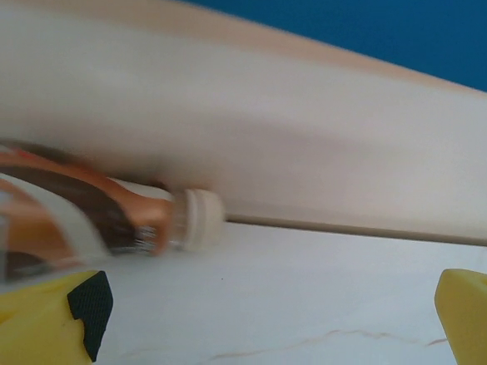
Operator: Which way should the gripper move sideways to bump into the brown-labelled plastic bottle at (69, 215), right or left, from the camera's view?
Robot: Left
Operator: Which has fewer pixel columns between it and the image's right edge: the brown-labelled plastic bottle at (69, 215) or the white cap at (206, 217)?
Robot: The white cap
